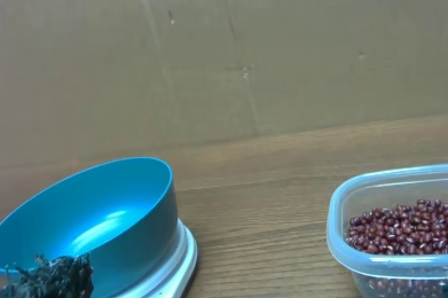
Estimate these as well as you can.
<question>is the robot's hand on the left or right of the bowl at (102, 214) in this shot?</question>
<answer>Right</answer>
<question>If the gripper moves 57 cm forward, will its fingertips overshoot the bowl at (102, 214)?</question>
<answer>Yes</answer>
